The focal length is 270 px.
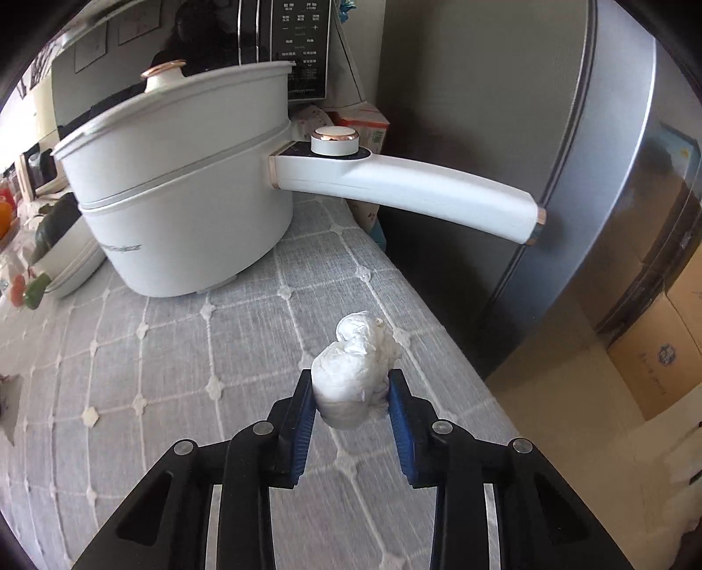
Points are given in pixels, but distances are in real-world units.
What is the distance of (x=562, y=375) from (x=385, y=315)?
61.0cm

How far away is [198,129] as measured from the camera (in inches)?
4.58

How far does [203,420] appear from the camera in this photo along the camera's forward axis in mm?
151

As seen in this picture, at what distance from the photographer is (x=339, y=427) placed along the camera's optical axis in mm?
116

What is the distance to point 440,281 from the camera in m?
0.437

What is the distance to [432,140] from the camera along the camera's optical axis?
14.25 inches

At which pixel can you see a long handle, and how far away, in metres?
[417, 193], 0.165 metres

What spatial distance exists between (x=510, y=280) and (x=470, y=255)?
3.13 inches

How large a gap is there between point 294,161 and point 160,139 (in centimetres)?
9.6

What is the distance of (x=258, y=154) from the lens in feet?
0.533

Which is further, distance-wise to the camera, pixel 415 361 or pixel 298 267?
pixel 298 267

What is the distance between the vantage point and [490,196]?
0.156m

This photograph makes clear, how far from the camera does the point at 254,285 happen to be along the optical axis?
22.8 cm

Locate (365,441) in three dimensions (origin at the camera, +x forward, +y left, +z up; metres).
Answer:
(0.151, -0.008, -0.081)

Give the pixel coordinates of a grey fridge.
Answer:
(571, 154)

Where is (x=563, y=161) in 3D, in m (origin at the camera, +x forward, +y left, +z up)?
(0.163, -0.193, 0.135)

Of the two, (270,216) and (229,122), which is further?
(270,216)

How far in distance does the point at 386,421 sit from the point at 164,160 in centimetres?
21.4

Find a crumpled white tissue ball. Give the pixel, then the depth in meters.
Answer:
(353,373), 0.107 meters

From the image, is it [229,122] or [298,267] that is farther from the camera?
[298,267]
